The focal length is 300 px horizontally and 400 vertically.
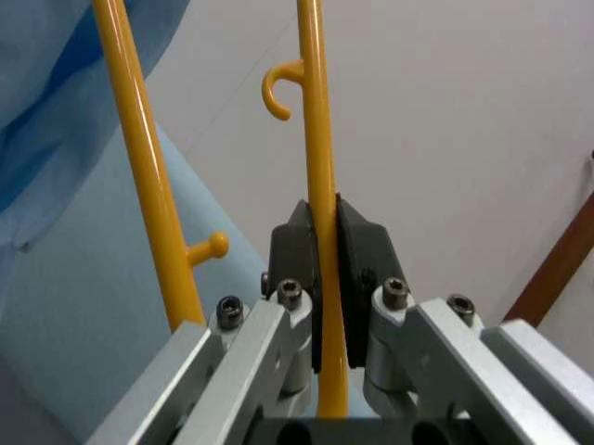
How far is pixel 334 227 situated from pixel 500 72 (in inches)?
30.11

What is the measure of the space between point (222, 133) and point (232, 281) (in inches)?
9.59

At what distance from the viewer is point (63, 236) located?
1.718 ft

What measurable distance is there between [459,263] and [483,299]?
8.0 cm

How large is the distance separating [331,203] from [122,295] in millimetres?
516

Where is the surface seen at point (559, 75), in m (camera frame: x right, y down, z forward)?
(0.610, -0.258, 0.685)

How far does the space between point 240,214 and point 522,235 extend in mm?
638

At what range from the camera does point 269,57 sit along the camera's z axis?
0.659 metres

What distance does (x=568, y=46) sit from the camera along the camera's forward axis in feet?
2.238

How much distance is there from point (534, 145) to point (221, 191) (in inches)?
28.17

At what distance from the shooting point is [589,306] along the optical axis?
63.7cm

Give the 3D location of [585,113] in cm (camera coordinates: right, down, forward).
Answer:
(67.1, -19.3, 68.7)

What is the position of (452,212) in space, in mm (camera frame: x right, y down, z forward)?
(353, -20, 669)

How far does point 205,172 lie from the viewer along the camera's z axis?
0.638 meters

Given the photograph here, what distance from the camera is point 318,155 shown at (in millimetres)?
134

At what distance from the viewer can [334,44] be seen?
670 mm

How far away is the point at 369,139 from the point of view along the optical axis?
0.664 meters

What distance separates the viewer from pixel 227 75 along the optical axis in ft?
2.126
